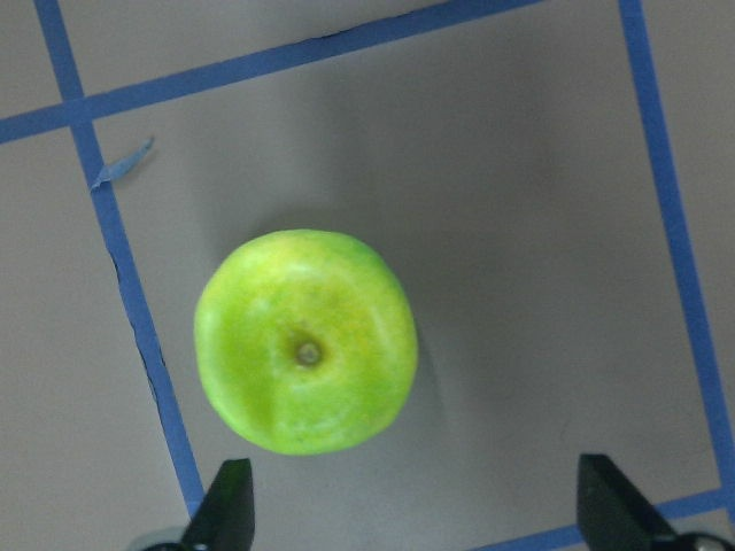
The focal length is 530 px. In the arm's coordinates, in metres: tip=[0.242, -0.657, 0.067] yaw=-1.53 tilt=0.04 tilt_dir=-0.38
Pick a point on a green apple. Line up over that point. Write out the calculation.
Green apple: pixel (304, 330)
Where the gripper would land: (397, 394)
Gap right in the picture ≈ -0.033 m
Gap up in the picture ≈ 0.039 m
Picture right, in the arm's axes = (cos(yaw), sin(yaw)) = (cos(-1.53), sin(-1.53)) = (0.041, -0.999)
Picture up, in the arm's axes = (-sin(yaw), cos(yaw)) = (0.999, 0.041)
Move = gap right × picture right + gap up × picture up = -0.033 × (0.041, -0.999) + 0.039 × (0.999, 0.041) = (0.038, 0.035) m
Target = tip + move = (0.242, -0.657) + (0.038, 0.035) = (0.280, -0.622) m
Distance to move = √(0.038² + 0.035²) = 0.052 m
Already lined up (within 0.02 m)? 0.052 ≥ 0.02, so no
